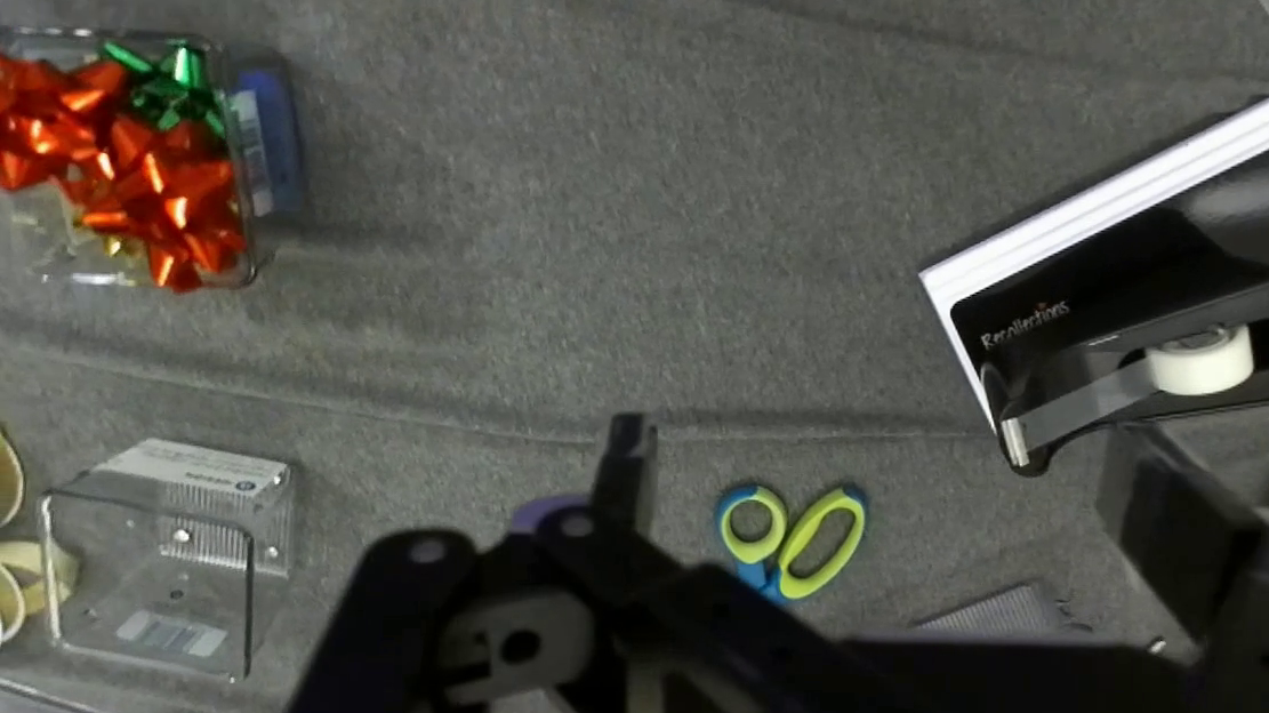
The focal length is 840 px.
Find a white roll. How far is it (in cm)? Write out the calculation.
Pixel: (1199, 362)
Edges: (1193, 335), (1211, 393)
Apparent size = sqrt((1211 - 1193)^2 + (393 - 335)^2) = 61 px
Actual size: about 2.8 cm
Depth = focal length * actual size / apparent size = 840 * 2.8 / 61 = 38.6 cm
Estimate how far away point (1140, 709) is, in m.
0.085
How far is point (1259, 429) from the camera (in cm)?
48.8
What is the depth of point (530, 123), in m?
0.417
